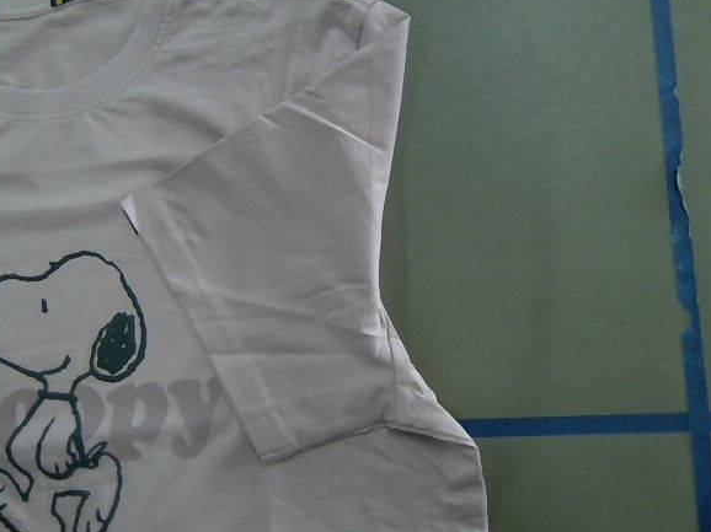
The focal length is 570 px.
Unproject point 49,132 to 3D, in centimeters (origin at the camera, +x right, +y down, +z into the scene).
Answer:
(-18.9, -8.3, 35.3)

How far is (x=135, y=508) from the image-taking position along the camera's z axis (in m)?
0.329

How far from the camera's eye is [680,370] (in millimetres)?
293

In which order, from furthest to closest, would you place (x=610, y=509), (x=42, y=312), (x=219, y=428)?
(x=42, y=312)
(x=219, y=428)
(x=610, y=509)

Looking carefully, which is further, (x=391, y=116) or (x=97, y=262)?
(x=97, y=262)

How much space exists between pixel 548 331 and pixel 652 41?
0.553 ft

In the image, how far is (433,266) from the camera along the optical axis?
12.40 inches

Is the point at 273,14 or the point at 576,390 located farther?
the point at 273,14

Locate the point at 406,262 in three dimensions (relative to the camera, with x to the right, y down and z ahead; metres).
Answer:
(0.029, -0.002, 0.317)

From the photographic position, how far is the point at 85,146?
1.145 feet

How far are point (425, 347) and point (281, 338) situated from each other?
0.081m

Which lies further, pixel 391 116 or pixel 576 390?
pixel 391 116

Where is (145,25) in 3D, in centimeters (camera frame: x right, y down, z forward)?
(-12.9, -14.8, 34.9)

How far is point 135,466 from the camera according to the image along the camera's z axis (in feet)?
1.084

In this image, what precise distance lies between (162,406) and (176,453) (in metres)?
0.028

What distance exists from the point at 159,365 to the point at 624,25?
325 mm

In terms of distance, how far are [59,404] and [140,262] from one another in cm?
9.7

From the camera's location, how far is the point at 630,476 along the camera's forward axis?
29.3cm

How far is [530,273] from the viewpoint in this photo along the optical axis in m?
0.307

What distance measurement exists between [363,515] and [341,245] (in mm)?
148

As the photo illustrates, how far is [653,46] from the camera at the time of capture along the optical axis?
30.5 cm

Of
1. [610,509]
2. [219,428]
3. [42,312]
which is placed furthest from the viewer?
[42,312]

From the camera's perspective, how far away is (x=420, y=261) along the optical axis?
31.6 cm
